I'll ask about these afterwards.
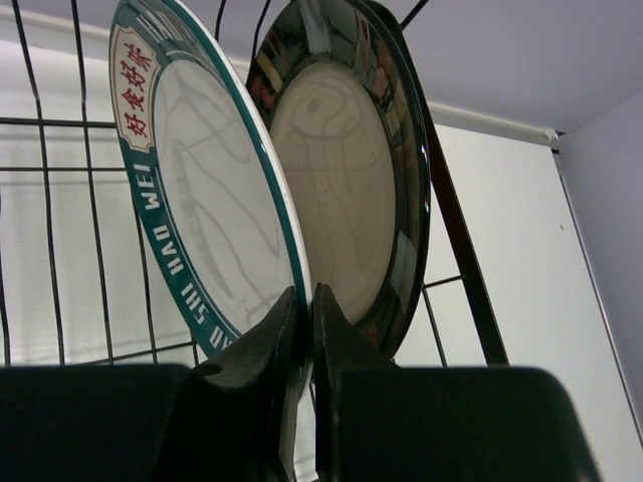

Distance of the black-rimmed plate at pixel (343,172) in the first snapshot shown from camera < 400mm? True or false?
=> true
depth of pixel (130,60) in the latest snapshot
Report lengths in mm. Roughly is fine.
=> 192
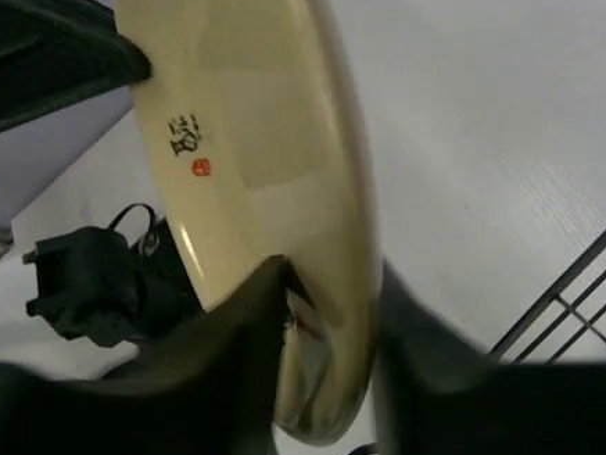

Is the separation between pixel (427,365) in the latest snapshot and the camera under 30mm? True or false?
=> false
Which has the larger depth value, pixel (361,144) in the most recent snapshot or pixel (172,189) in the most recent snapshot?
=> pixel (172,189) in the most recent snapshot
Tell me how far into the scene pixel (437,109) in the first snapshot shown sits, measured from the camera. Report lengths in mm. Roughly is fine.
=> 513
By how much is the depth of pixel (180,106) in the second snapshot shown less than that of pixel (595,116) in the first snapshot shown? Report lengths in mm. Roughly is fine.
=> 418
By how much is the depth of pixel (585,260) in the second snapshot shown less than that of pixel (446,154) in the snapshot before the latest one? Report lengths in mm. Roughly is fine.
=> 258
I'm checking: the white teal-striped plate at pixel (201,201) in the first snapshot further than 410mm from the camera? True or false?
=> false
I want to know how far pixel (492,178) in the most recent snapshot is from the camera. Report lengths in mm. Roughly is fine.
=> 418
